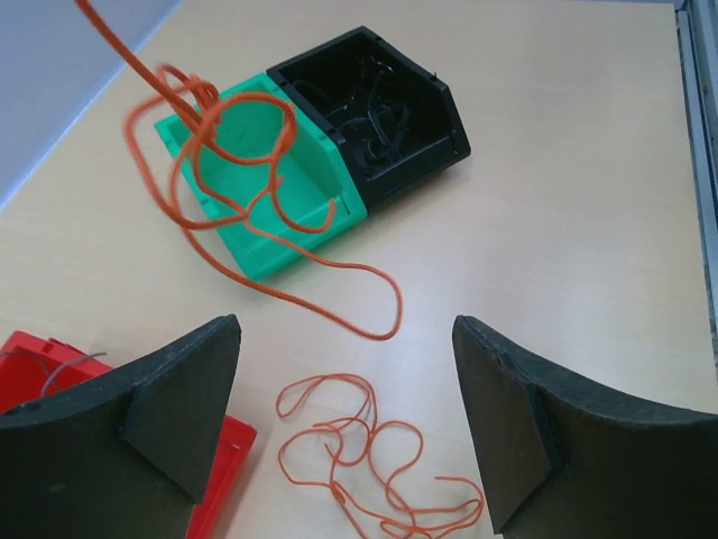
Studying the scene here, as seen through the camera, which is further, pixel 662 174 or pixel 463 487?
pixel 662 174

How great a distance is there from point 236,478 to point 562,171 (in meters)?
0.401

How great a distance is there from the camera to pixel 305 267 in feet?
1.325

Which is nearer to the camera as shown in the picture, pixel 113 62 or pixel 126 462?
pixel 126 462

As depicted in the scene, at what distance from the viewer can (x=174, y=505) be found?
9.8cm

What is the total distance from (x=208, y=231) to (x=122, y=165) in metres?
0.162

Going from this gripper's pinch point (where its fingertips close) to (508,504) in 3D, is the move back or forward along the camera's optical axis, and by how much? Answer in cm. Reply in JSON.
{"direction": "back", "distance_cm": 5.5}

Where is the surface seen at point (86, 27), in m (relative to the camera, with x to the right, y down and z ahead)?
(-0.353, -0.318, 0.557)

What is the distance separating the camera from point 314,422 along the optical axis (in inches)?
13.02

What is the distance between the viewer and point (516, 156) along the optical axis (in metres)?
0.450

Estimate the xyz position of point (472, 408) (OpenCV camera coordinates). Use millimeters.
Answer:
(31, 37, 123)

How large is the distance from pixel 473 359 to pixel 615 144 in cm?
42.6

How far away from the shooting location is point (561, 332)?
1.139 feet

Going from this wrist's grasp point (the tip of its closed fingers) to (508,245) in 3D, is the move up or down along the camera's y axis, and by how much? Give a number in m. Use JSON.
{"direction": "up", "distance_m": 0.044}

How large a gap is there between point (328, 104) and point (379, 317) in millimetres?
259

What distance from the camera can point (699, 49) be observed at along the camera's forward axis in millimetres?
496

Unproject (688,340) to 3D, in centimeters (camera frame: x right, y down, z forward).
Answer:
(25.1, 5.0, 33.4)

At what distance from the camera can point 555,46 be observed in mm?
536

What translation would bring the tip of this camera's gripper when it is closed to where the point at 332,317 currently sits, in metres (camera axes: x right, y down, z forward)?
(-0.019, 0.019, 0.224)

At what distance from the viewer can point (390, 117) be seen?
445 mm

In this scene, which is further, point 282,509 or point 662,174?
point 662,174

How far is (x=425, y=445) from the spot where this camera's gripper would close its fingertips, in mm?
202

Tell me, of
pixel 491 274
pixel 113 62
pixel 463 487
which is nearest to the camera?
pixel 463 487

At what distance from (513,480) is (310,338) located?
0.286 metres

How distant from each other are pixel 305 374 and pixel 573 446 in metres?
0.301

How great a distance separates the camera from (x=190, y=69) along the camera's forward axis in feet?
1.944

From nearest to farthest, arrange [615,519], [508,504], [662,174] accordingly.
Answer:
1. [615,519]
2. [508,504]
3. [662,174]
